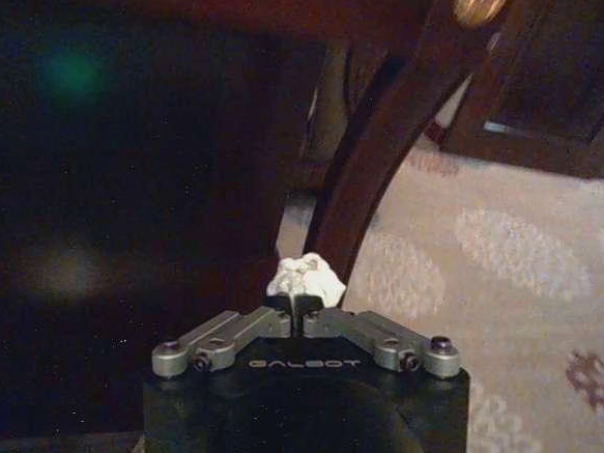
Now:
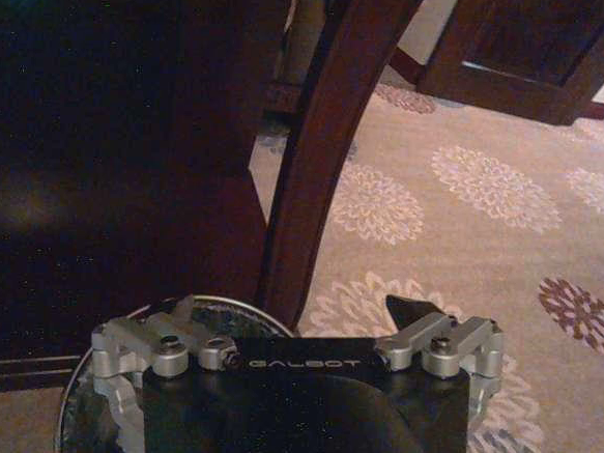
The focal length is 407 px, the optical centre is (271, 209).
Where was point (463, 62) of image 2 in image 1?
[485, 124]
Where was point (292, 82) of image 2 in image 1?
[318, 158]
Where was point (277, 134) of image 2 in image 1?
[303, 204]
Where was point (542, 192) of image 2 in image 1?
[571, 255]
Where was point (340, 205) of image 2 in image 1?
[362, 277]
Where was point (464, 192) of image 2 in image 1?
[488, 258]
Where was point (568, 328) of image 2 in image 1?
[598, 407]
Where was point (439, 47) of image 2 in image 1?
[460, 110]
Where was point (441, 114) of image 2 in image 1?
[466, 175]
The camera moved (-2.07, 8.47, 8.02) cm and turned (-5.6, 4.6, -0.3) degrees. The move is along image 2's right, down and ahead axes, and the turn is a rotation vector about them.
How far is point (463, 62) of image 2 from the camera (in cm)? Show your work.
In image 1: (485, 124)
Lens distortion: small
Without the rotation = (485, 124) rotated by (5.6, -4.6, 0.3) degrees = (450, 87)
Shift in y = 87 − 62 = 25 px
Pixels from centre = 87 − 209 = -122 px
Depth = (focal length × move down − pixels from centre × move ahead) / shift = (407 × 8.47 − (-122) × 8.02) / 25 = (3447.29 − (-978.44)) / 25 = 4425.73 / 25 = 177.0 cm
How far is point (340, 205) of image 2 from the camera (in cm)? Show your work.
In image 1: (362, 277)
Lens distortion: small
Without the rotation = (362, 277) rotated by (5.6, -4.6, 0.3) degrees = (327, 236)
Shift in y = 236 − 205 = 31 px
Pixels from centre = 236 − 209 = 27 px
Depth = (focal length × move down − pixels from centre × move ahead) / shift = (407 × 8.47 − 27 × 8.02) / 31 = (3447.29 − 216.54) / 31 = 3230.75 / 31 = 104.2 cm
